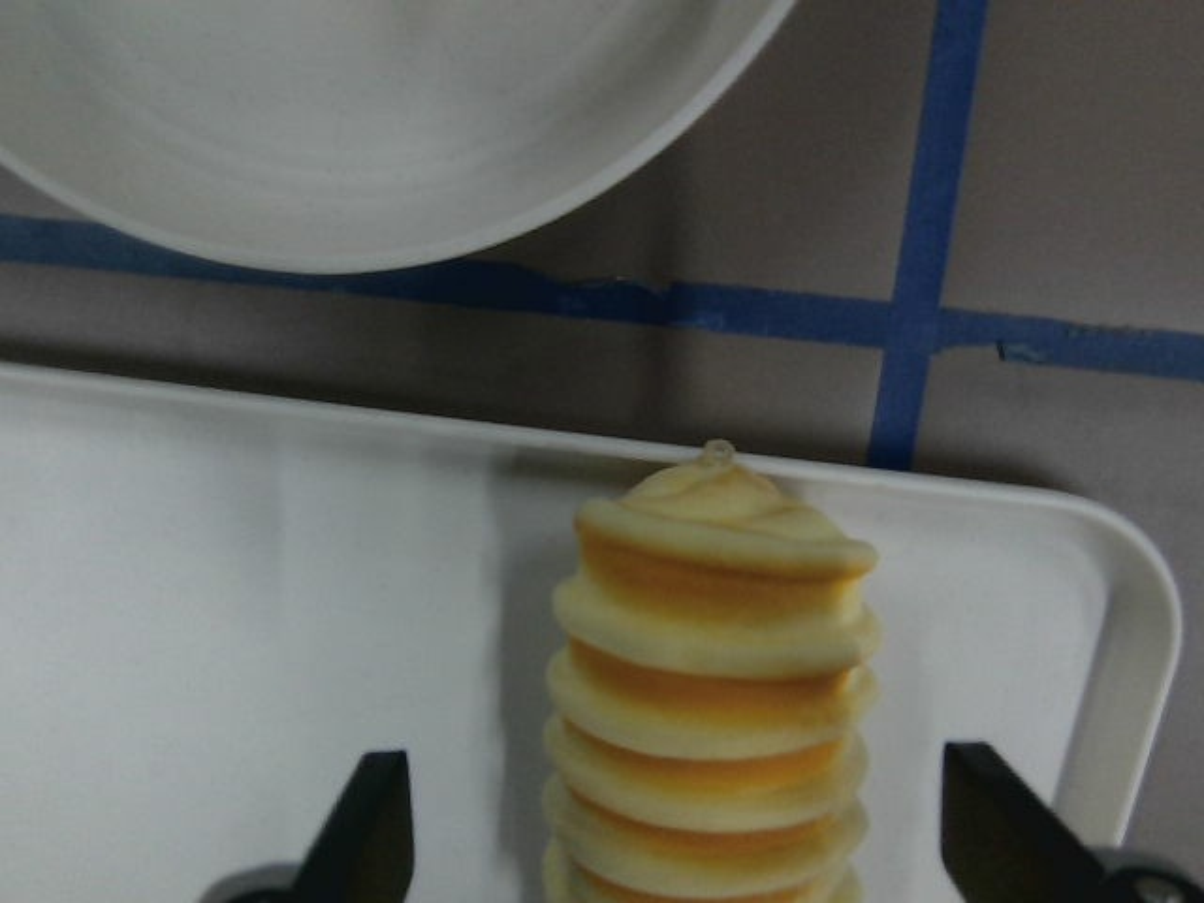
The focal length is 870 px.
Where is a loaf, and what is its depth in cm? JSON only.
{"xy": [715, 678], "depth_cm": 15.4}
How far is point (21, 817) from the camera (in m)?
0.218
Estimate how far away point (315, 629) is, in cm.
20.2
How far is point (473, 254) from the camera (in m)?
0.183
